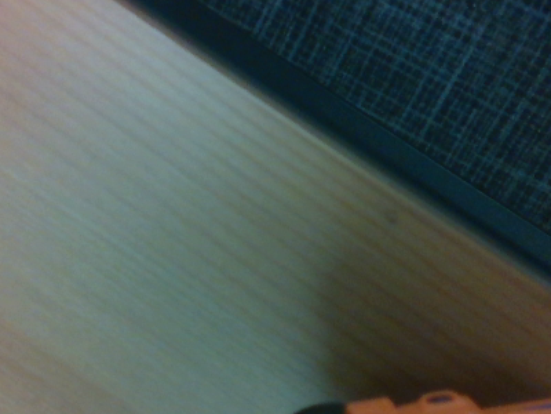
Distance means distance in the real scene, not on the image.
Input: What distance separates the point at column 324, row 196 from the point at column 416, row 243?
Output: 1.9 centimetres
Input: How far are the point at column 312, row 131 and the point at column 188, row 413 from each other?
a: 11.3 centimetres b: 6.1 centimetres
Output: b: 6.1 centimetres
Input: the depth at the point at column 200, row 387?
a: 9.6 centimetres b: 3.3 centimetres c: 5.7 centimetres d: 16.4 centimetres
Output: d: 16.4 centimetres
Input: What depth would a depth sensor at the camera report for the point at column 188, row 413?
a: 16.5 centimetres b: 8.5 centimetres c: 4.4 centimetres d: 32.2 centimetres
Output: a: 16.5 centimetres
